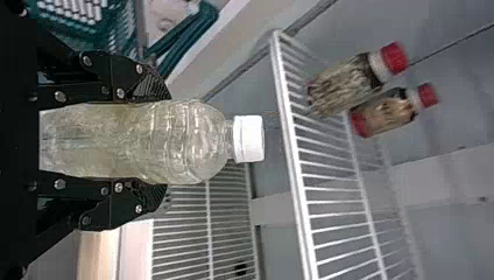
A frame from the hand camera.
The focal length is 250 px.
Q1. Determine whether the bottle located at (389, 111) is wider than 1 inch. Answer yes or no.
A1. yes

